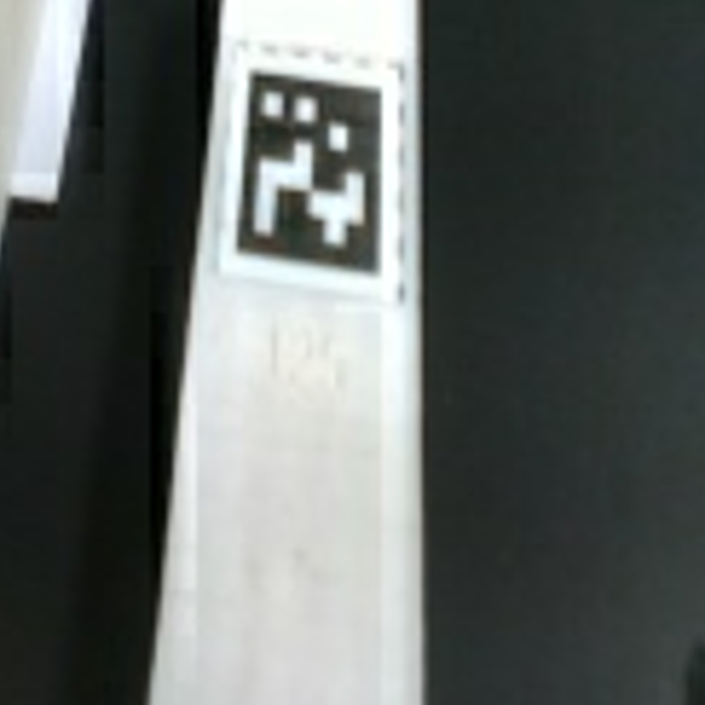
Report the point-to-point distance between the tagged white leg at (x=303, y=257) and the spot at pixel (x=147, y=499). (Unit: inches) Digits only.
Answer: 1.6
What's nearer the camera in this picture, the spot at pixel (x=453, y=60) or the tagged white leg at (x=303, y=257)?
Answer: tagged white leg at (x=303, y=257)
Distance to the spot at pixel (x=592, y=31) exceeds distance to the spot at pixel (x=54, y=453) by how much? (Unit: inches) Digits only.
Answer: 1.7
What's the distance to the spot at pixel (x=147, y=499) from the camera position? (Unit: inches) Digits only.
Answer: 5.7
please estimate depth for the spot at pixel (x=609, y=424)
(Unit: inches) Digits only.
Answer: 6.2
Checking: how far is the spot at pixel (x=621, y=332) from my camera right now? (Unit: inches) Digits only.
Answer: 6.5
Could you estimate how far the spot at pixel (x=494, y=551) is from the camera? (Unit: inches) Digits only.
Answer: 5.8
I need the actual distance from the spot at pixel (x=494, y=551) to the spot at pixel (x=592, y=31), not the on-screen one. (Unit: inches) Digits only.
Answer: 2.9
